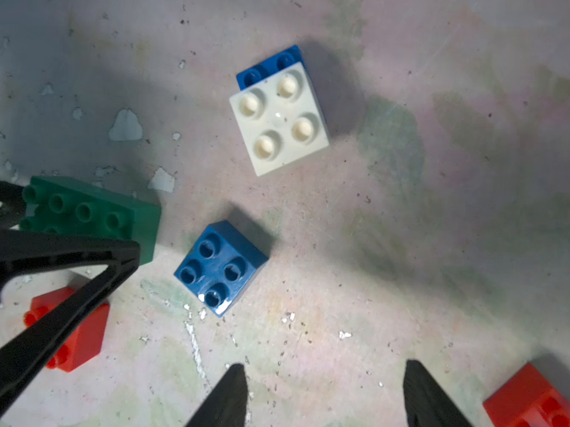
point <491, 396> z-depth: 13.9 cm
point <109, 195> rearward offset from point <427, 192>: 3.4 cm
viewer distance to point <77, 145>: 18.7 cm
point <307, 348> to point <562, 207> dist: 14.4 cm
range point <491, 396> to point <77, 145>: 26.5 cm
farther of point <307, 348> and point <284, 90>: point <307, 348>
